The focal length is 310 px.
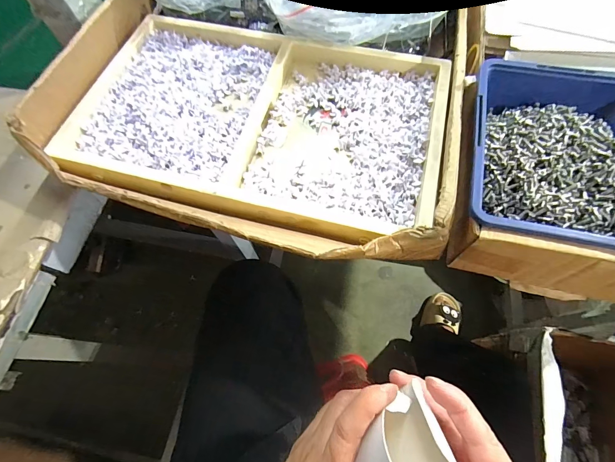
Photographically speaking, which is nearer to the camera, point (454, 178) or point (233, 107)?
point (454, 178)

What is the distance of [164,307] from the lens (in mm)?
1009

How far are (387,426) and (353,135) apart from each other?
9.07 inches

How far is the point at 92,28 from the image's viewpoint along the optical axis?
0.283 meters

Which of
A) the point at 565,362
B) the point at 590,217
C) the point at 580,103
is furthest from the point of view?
the point at 565,362

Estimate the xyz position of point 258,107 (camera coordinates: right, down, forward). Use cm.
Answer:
(-4.5, -11.3, 28.4)

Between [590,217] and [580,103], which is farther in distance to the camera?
[580,103]

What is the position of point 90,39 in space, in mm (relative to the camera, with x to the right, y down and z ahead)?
(-197, -174, 283)

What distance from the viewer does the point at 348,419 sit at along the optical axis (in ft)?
0.655

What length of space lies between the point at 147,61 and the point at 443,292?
3.104 ft

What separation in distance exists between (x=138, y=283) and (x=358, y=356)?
73.7cm

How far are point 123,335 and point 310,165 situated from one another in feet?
3.219

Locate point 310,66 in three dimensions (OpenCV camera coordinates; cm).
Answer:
(0.3, -17.2, 32.5)

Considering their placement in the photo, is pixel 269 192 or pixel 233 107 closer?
pixel 269 192

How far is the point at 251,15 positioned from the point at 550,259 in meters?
0.353

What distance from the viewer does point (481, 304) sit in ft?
3.036

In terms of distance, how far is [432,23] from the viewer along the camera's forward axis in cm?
29.5

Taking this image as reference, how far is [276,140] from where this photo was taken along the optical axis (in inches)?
11.29

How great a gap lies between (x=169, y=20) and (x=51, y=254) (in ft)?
0.871

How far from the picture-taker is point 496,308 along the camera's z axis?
94.3cm

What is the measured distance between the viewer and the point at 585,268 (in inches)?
7.88

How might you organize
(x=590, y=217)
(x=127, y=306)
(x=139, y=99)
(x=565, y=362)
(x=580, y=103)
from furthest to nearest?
(x=127, y=306)
(x=565, y=362)
(x=139, y=99)
(x=580, y=103)
(x=590, y=217)

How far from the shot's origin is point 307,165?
0.907 feet
